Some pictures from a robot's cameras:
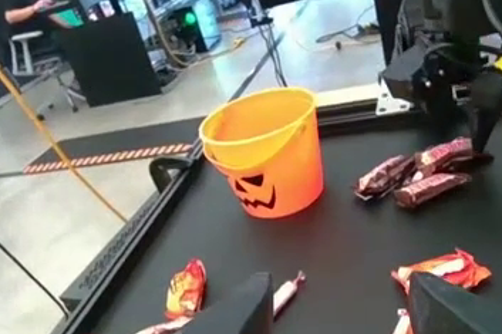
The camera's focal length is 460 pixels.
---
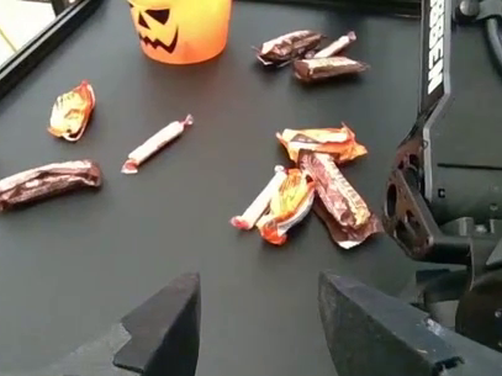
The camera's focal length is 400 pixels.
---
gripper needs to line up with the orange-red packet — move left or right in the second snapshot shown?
left

